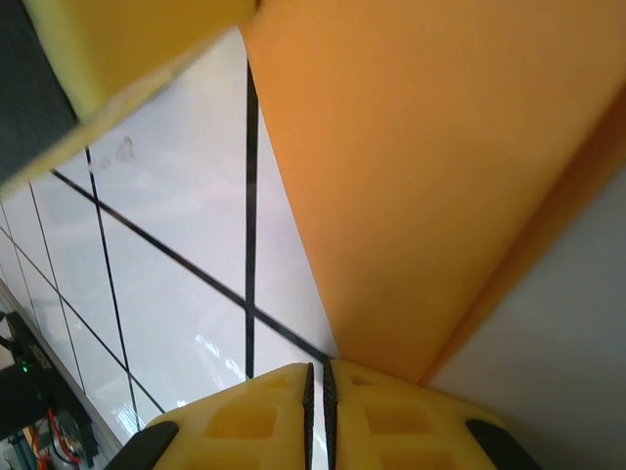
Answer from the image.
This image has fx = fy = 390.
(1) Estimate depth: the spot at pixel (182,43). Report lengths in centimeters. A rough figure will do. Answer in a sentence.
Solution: Looking through the camera, the spot at pixel (182,43) is about 6 centimeters away.
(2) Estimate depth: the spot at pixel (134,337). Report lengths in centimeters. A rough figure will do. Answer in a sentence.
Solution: Looking through the camera, the spot at pixel (134,337) is about 19 centimeters away.
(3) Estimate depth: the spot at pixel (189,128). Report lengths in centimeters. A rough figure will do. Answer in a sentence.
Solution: Looking through the camera, the spot at pixel (189,128) is about 10 centimeters away.
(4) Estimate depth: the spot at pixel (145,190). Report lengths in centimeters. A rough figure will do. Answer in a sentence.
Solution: Looking through the camera, the spot at pixel (145,190) is about 13 centimeters away.
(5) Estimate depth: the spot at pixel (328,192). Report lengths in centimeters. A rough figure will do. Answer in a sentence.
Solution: Looking through the camera, the spot at pixel (328,192) is about 8 centimeters away.
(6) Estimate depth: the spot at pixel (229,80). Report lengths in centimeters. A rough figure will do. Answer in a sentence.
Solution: Looking through the camera, the spot at pixel (229,80) is about 9 centimeters away.
